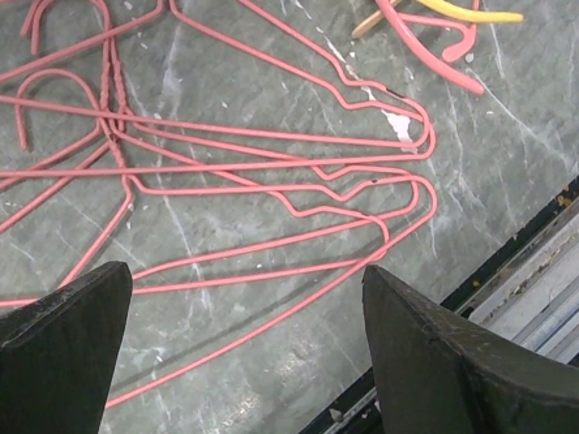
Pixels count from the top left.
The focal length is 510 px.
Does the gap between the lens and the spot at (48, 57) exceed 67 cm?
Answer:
No
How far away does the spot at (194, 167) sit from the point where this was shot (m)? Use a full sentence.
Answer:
The z-distance from the camera to the spot at (194, 167) is 0.364 m.
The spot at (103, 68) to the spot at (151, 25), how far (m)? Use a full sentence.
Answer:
A string stretched from the spot at (103, 68) to the spot at (151, 25) would measure 0.048 m.
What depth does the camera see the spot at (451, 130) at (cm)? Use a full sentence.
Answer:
The range from the camera to the spot at (451, 130) is 40.8 cm.
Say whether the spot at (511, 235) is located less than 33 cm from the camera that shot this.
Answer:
No
